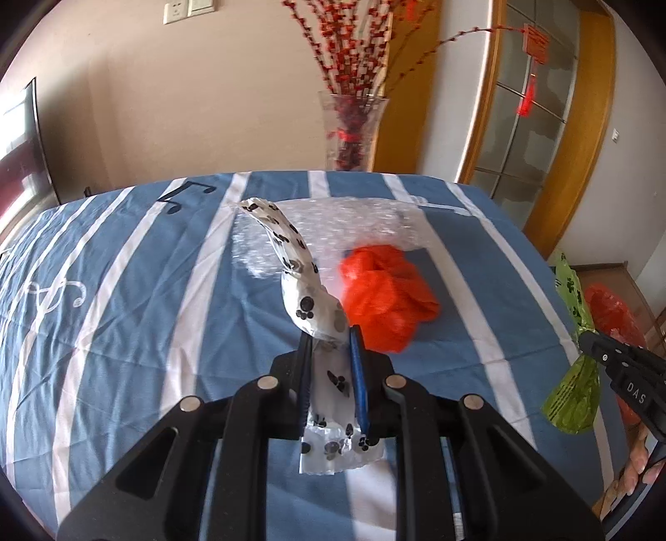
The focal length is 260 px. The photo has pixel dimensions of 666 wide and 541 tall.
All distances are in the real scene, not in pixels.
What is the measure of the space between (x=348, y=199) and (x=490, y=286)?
7.64 inches

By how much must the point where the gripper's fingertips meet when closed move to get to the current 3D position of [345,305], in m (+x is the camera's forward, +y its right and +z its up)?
(0.060, 0.011, 0.010)

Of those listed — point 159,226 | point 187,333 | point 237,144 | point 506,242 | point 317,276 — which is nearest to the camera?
point 317,276

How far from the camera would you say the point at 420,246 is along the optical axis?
0.256m

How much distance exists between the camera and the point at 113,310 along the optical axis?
0.628ft

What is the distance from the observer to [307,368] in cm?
8.6

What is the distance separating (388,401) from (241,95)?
0.827m

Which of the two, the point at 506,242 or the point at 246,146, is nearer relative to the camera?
the point at 506,242

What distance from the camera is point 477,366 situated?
18.5 cm

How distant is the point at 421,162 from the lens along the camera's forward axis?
83.0 centimetres

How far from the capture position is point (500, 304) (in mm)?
236

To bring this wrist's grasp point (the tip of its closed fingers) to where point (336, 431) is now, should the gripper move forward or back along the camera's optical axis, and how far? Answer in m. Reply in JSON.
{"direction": "back", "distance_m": 0.046}

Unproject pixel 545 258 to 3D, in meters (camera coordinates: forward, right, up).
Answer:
(1.294, 1.470, 0.097)

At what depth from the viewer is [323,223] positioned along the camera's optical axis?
0.792ft

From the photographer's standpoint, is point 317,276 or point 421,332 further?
point 421,332

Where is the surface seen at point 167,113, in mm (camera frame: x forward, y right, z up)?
(580, -525, 511)

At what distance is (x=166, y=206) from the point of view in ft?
1.087

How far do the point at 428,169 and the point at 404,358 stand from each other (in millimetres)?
852

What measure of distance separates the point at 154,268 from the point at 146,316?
0.222 ft

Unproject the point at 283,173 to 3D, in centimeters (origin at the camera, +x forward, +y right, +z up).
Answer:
(41.7, -8.3, 17.2)

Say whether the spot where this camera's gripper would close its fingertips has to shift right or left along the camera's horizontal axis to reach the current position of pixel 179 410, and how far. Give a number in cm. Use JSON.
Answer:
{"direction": "left", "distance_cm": 4.4}

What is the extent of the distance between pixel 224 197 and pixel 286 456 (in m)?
0.344

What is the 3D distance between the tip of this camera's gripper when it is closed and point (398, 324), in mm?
74

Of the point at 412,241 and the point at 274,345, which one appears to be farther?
the point at 412,241

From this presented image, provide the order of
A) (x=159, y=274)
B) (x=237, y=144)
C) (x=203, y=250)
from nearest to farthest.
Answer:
(x=159, y=274) → (x=203, y=250) → (x=237, y=144)

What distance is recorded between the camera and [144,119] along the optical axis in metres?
0.565

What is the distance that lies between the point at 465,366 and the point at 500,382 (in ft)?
0.132
